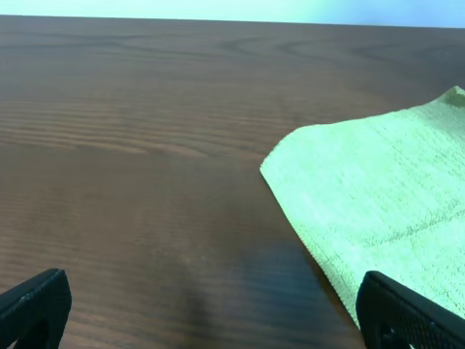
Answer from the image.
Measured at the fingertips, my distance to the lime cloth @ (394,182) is 26.4cm.
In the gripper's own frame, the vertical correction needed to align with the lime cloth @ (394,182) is 6.3cm down.
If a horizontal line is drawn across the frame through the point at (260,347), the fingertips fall above it.
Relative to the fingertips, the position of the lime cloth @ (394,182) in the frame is higher.
